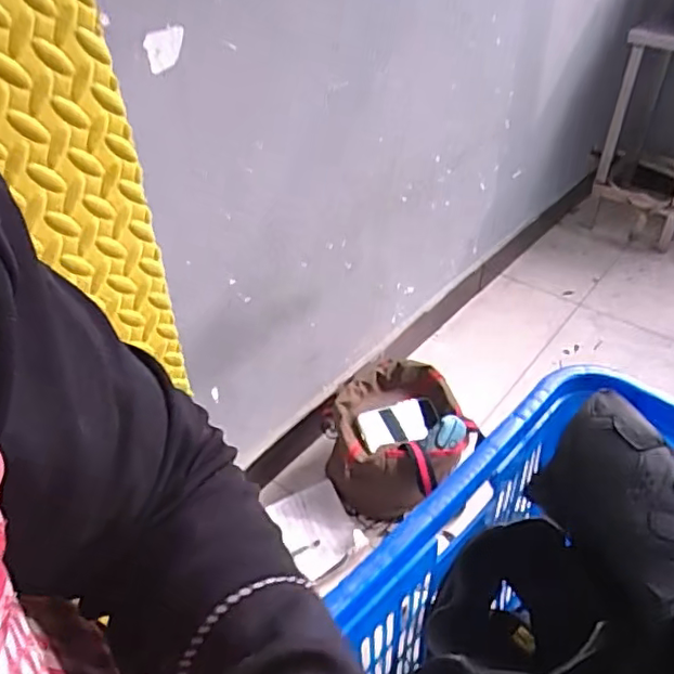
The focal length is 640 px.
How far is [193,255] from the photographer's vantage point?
29.51 inches

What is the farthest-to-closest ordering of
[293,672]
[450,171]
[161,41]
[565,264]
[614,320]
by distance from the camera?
1. [565,264]
2. [614,320]
3. [450,171]
4. [161,41]
5. [293,672]

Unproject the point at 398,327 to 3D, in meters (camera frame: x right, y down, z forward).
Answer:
(0.119, -0.018, 1.255)

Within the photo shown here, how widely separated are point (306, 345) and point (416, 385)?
206 mm

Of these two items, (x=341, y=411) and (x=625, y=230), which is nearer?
(x=341, y=411)

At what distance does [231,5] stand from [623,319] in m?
1.159

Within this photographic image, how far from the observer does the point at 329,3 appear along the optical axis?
29.36 inches

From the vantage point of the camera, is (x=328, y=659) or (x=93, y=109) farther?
(x=93, y=109)

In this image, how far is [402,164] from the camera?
105.3 cm

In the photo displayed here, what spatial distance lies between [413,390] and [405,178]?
0.356 meters

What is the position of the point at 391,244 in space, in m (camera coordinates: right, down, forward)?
(0.095, -0.161, 1.123)

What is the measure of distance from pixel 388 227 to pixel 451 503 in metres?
0.597

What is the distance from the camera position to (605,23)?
154.3cm

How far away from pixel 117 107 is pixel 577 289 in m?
1.323

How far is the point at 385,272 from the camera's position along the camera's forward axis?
1144 mm

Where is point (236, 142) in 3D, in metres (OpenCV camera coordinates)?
(-0.110, -0.213, 0.705)

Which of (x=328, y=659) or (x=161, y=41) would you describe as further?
(x=161, y=41)

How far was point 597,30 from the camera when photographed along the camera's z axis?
154.1cm

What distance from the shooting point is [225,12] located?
2.138ft

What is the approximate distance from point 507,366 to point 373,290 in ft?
1.446

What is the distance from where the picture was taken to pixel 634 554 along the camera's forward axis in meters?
0.606

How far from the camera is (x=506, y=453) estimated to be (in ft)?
2.190

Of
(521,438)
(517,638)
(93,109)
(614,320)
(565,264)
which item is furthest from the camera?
(565,264)
